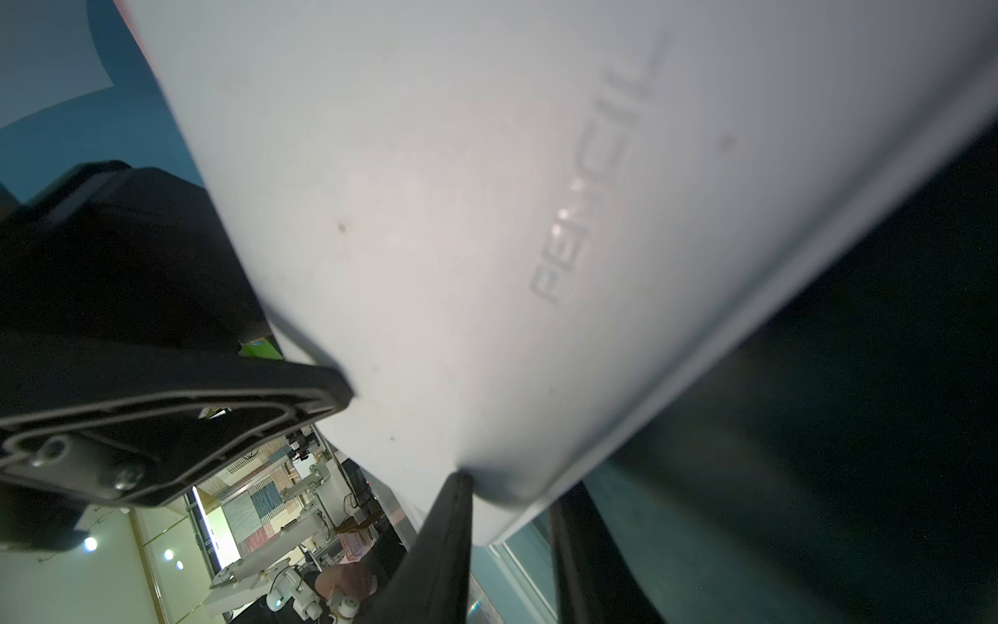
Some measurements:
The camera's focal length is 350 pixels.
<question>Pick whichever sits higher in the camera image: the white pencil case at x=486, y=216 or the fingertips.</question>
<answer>The white pencil case at x=486, y=216.</answer>
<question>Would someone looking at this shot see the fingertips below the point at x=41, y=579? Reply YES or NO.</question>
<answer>NO.</answer>
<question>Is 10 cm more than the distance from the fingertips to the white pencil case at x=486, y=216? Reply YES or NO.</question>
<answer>YES.</answer>
